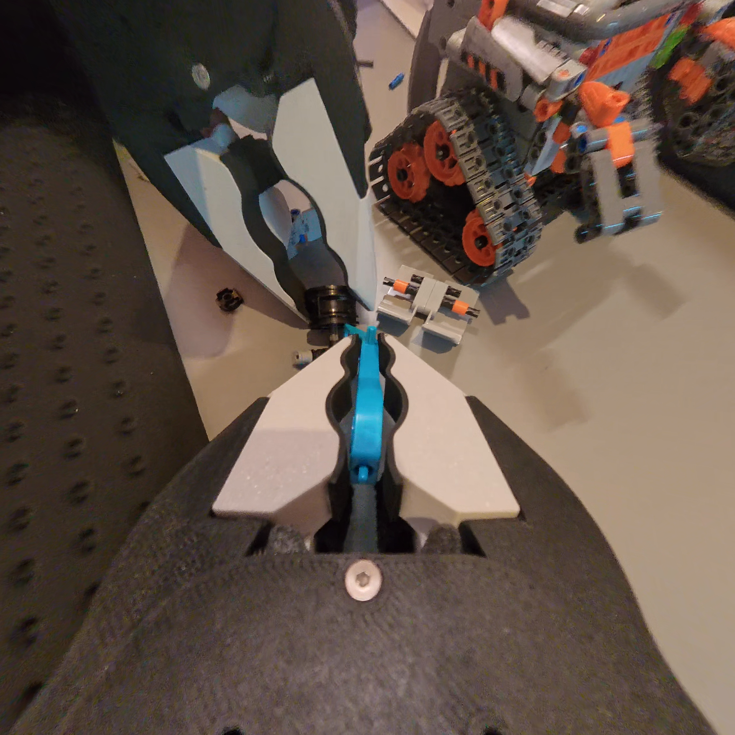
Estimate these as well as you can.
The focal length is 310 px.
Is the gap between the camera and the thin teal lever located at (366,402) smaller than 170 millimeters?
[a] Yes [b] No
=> a
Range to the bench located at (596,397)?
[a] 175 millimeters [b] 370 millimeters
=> a
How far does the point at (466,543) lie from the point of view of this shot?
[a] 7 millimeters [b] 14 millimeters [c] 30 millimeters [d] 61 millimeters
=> d
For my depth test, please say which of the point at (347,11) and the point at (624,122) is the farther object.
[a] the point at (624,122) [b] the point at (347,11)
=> b
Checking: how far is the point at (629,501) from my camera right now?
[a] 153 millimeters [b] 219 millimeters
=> a
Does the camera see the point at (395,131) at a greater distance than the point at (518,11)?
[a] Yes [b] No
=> a
